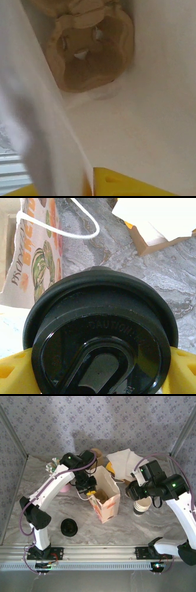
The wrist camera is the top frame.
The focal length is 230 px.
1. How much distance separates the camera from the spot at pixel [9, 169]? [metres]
0.381 metres
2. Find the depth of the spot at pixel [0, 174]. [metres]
0.381 metres
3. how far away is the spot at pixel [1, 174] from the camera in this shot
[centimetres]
38.2 centimetres
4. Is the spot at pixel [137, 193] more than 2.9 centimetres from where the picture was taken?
yes
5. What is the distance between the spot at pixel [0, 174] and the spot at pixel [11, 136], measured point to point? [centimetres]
8.4 centimetres
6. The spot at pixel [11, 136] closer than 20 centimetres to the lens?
no
